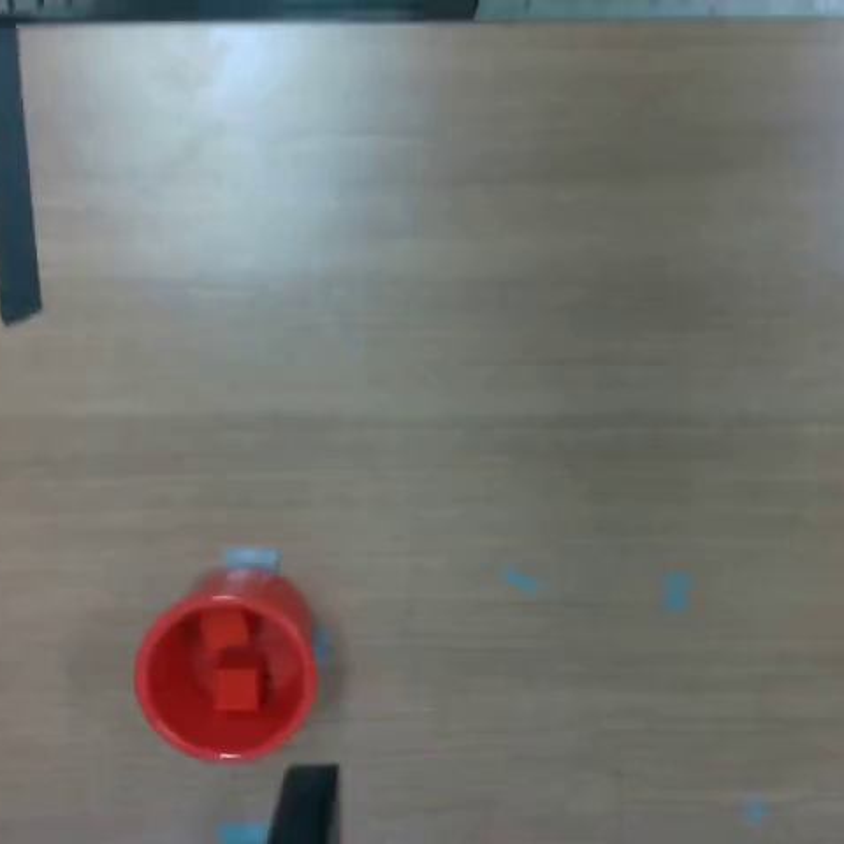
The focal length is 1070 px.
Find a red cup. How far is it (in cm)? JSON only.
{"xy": [225, 669], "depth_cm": 61.5}
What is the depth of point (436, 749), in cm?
66.0
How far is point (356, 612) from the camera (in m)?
0.64
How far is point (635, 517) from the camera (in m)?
0.63
